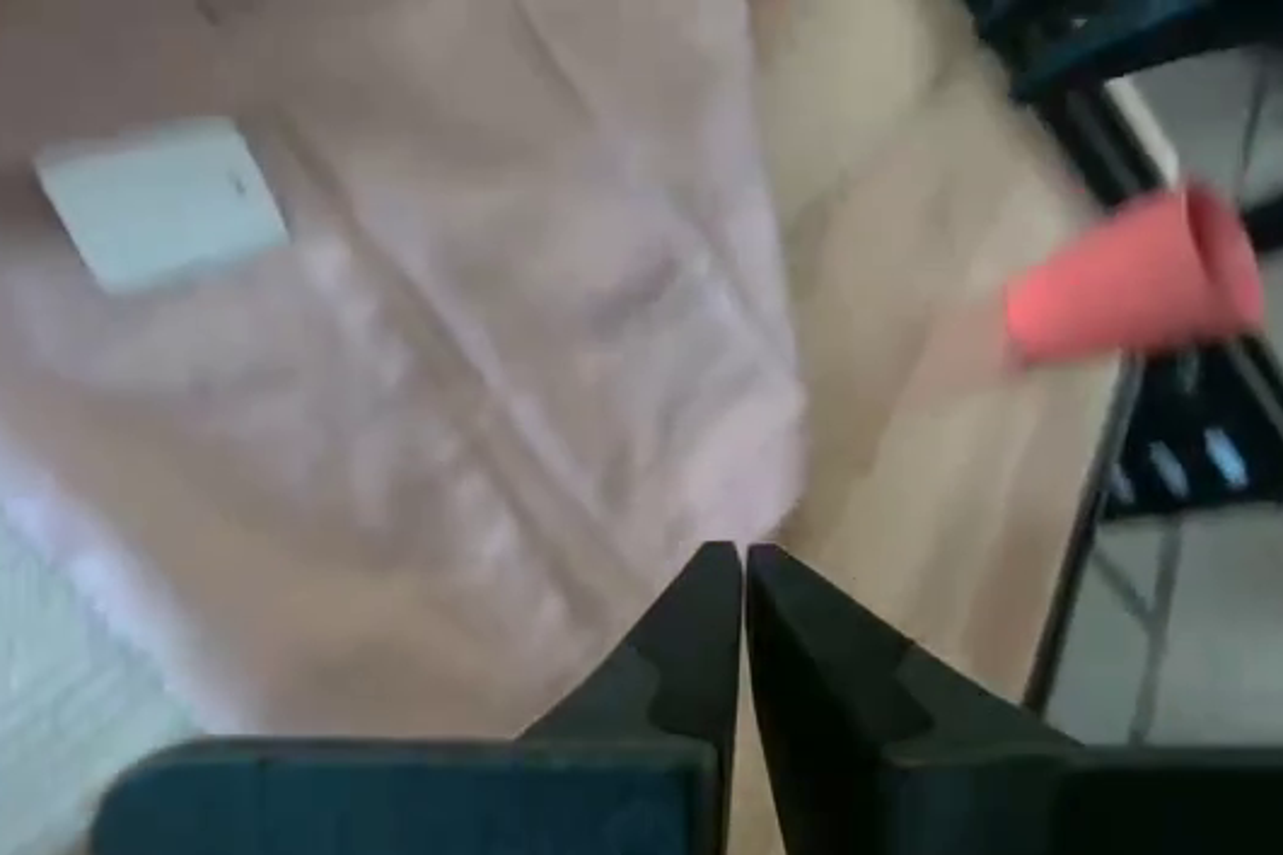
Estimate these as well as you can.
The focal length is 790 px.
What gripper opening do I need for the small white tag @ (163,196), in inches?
Roughly 2.1in

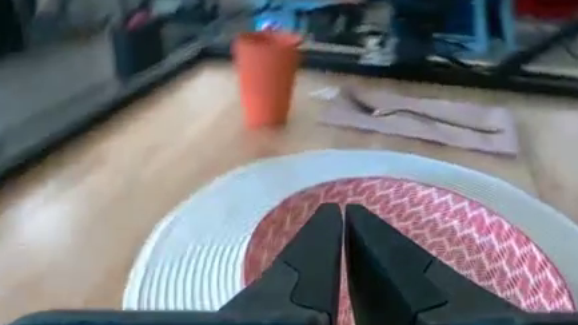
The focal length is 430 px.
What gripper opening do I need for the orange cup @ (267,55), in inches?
Roughly 2.5in

